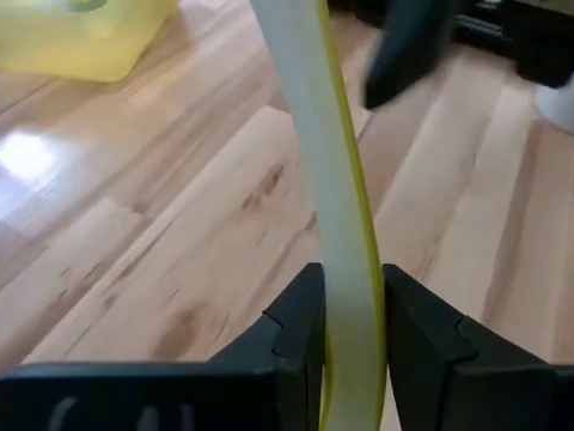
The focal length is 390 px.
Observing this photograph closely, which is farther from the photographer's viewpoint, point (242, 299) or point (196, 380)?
point (242, 299)

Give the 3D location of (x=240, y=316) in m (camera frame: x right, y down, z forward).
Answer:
(-0.027, 0.061, 0.236)

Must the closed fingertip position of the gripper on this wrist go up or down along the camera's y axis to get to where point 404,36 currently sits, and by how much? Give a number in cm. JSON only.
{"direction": "up", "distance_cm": 7.3}

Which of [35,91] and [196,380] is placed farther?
[35,91]

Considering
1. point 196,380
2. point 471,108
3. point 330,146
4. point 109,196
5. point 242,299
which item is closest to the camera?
point 196,380

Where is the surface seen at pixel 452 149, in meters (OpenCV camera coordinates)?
(0.143, -0.057, 0.323)

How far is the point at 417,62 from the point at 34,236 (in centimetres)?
26.2

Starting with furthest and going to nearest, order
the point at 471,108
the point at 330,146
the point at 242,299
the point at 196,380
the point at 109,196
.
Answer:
the point at 471,108, the point at 109,196, the point at 242,299, the point at 330,146, the point at 196,380

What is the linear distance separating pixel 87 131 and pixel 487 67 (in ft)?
1.286

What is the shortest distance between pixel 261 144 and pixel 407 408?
0.886 ft

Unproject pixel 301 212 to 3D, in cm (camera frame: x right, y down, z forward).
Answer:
(1.1, -0.2, 28.2)

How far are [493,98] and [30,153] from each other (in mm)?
408

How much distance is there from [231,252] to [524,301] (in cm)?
19.6

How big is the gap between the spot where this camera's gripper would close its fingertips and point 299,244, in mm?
158

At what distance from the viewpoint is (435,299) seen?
80 millimetres

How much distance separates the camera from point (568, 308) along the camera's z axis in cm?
23.6

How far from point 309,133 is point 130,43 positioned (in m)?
0.337

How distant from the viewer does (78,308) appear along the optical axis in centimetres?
23.9

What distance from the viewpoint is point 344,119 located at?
8.2cm

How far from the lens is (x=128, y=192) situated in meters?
0.291

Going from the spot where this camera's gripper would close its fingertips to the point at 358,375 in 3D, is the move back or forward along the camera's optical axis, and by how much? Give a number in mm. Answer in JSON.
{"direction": "back", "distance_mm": 20}

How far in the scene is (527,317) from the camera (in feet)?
0.766

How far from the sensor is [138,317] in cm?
23.6

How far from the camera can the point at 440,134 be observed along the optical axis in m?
0.333

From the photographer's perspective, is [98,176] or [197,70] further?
[197,70]

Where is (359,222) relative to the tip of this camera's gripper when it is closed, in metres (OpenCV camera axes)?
(-0.004, -0.018, -0.023)

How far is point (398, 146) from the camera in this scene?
323mm
